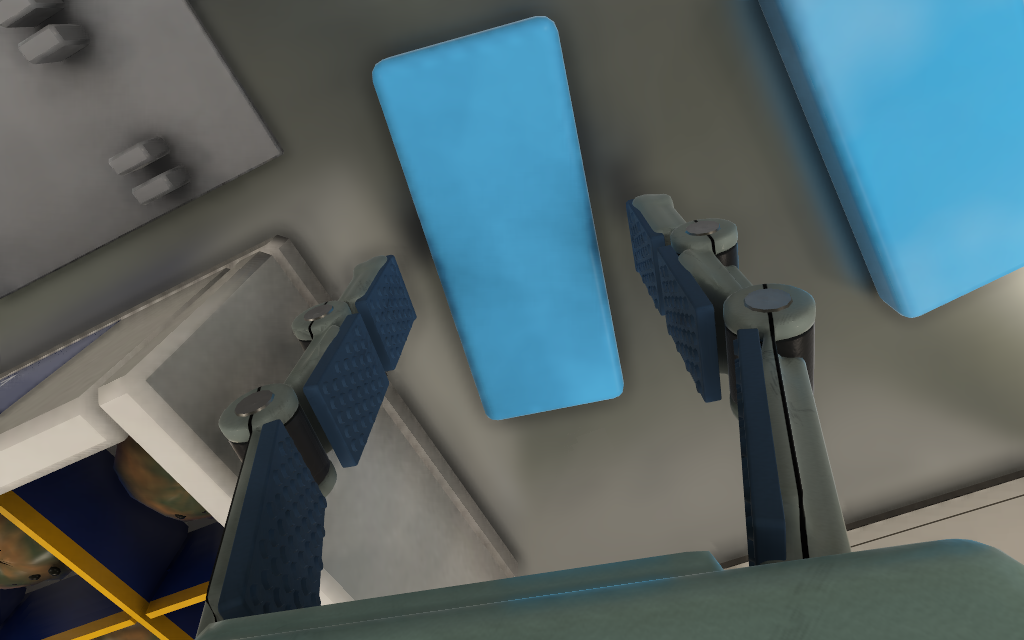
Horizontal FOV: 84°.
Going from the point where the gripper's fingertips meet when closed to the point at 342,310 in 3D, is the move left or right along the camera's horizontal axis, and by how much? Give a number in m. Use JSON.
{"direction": "left", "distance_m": 0.047}

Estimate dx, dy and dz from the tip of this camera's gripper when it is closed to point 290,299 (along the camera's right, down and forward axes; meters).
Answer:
(-0.076, 0.003, 0.022)

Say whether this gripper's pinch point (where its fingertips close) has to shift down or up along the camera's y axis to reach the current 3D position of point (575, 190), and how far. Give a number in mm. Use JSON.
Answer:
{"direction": "up", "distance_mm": 31}

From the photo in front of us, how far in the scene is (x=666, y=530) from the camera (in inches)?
11.04

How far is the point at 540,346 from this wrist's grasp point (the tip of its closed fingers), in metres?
0.042

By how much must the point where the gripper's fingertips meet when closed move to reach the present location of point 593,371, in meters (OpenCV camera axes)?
(0.029, 0.029, 0.040)

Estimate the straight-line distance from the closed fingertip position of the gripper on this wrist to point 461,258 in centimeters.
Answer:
2.8

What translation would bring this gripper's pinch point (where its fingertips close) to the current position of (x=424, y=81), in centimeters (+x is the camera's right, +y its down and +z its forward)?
(-2.6, -5.9, -0.7)

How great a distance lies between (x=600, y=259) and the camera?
0.635ft

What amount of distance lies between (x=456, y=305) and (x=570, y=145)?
0.066 metres

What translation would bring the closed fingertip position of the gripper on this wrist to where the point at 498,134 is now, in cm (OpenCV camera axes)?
(-0.5, -4.6, 0.0)

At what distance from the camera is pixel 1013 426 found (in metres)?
0.247

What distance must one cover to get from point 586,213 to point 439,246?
0.049 metres

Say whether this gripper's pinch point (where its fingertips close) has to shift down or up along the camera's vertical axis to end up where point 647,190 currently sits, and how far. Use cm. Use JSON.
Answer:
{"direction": "up", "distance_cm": 3.5}

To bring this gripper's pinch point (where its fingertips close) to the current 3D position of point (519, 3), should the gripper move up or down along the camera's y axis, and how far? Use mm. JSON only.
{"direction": "up", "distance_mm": 86}

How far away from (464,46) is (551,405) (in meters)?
0.128

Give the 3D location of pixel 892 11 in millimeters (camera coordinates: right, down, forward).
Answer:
(103, -84, 153)

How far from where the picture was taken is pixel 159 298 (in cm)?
20.7

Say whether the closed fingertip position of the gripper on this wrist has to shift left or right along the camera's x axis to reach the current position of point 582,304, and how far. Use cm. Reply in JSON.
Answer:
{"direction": "right", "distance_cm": 2.4}

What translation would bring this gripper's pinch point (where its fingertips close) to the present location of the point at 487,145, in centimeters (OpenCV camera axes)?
(-0.8, -4.3, 0.1)
